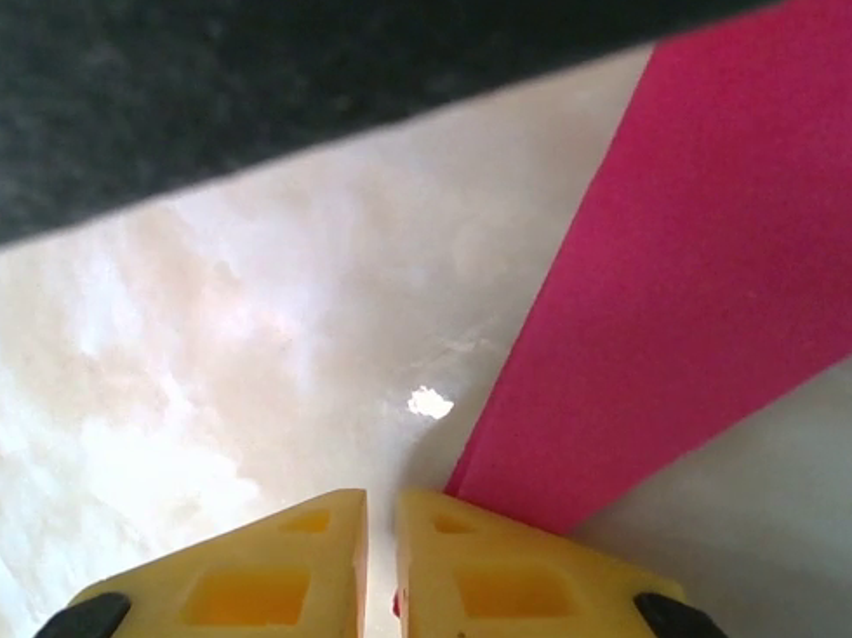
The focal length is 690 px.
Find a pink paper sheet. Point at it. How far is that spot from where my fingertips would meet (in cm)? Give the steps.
Where the fingertips would meet: pixel (386, 521), depth ≈ 9.3 cm
Pink paper sheet: pixel (753, 233), depth ≈ 6.7 cm
Ahead = object depth - fingertip depth = 6.7 - 9.3 = -2.6 cm
Right of the fingertips ≈ 3.6 cm
Down from the fingertips ≈ -3.8 cm
Distance = √(ahead² + right² + down²) = √((-2.6)² + 3.6² + (-3.8)²) = 5.8 cm
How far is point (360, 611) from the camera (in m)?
0.085
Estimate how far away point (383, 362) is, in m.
0.095
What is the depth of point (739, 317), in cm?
6.8
